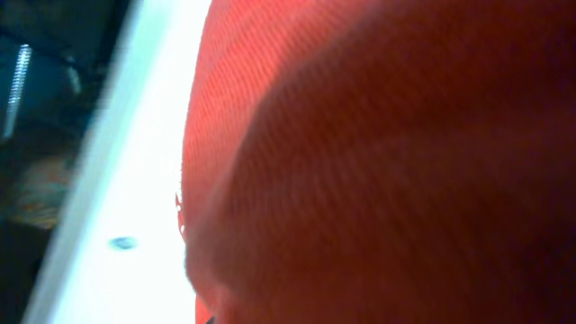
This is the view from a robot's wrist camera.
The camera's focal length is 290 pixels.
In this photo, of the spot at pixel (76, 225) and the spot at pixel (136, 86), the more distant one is the spot at pixel (76, 225).
